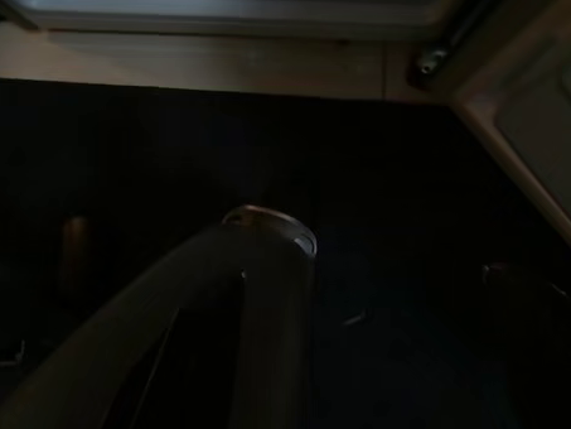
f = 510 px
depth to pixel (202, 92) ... 60.6 cm.
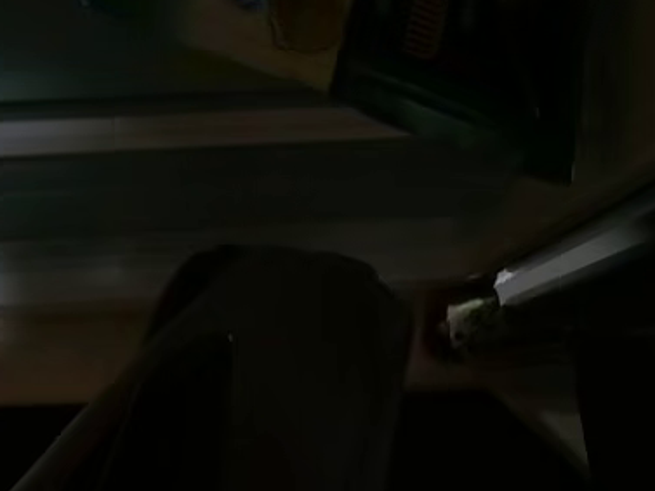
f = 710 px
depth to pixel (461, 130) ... 19.4 cm.
